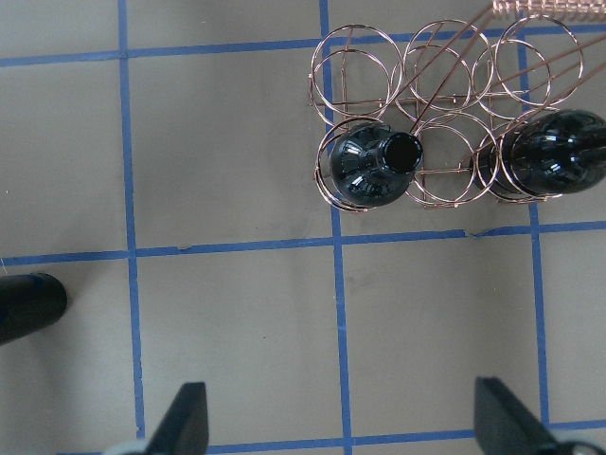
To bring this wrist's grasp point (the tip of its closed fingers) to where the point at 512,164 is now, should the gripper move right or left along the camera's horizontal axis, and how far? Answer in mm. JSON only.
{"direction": "right", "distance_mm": 182}

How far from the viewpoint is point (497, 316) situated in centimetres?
52.9

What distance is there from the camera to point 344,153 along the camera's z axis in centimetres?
36.2

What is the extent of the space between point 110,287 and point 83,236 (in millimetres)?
69

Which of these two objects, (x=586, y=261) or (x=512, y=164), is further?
(x=586, y=261)

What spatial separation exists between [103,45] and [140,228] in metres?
0.225

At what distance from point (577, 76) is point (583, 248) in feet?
0.691

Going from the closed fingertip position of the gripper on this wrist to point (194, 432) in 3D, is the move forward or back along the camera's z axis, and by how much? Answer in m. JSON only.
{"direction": "back", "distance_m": 0.031}

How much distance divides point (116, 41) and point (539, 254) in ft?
1.869

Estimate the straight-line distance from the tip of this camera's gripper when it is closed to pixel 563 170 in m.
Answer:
0.303

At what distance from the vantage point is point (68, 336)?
0.526m

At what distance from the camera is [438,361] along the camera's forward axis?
527 millimetres

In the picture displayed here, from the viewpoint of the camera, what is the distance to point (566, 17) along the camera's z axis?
214mm

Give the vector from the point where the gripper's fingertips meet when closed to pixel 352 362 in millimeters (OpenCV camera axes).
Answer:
(45, 104, 367)

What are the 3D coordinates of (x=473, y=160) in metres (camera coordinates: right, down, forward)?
(0.187, -0.074, 0.488)

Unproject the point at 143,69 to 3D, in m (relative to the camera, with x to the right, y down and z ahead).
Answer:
(-0.194, -0.190, 0.529)

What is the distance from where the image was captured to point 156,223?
528mm

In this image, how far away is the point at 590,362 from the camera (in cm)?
52.9

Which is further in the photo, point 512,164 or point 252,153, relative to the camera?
point 252,153

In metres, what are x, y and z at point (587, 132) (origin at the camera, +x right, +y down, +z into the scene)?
(0.223, -0.075, 0.346)

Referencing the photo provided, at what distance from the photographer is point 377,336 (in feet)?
1.730

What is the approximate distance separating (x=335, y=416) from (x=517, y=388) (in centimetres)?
22.1

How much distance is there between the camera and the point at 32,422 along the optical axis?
52.4cm

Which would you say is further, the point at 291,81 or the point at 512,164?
the point at 291,81

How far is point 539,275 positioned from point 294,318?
0.979 feet
